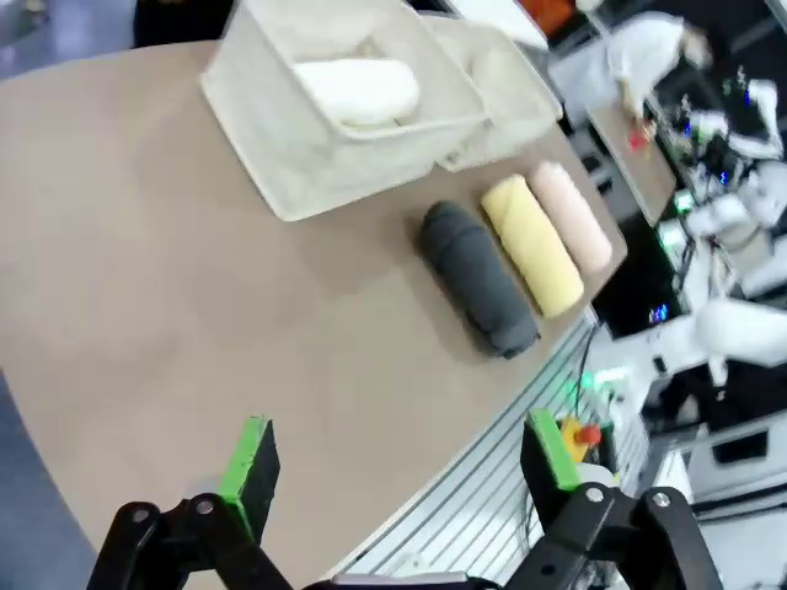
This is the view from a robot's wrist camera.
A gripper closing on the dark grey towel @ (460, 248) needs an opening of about 7.2 centimeters.
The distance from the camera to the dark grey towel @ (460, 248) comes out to 52.2 centimeters.
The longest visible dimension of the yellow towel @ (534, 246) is 21.1 centimeters.
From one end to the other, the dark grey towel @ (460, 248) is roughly 20.8 centimeters.
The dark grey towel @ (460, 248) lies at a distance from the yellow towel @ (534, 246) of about 17.5 centimeters.
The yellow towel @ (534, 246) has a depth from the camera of 63.8 centimeters.
